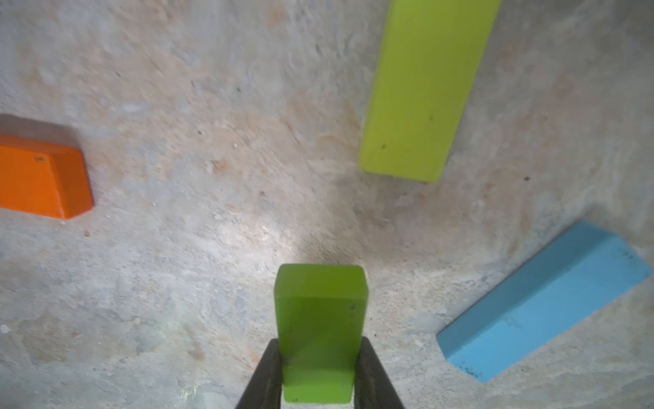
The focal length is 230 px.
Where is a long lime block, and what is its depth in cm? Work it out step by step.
Pixel: (437, 33)
Edge pixels: (375, 73), (468, 93)
Apparent size = √((468 − 375)² + (93 − 73)²) = 95 px
Real size ≈ 3.2 cm
Depth = focal length × real size / apparent size = 230 × 3.2 / 95 = 7.7 cm
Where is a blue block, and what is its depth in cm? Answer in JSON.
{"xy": [587, 267], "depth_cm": 9.7}
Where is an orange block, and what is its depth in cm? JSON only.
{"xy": [55, 195], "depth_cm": 10.2}
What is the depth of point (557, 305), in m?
0.105
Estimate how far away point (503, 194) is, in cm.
10.1
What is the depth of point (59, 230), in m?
0.128
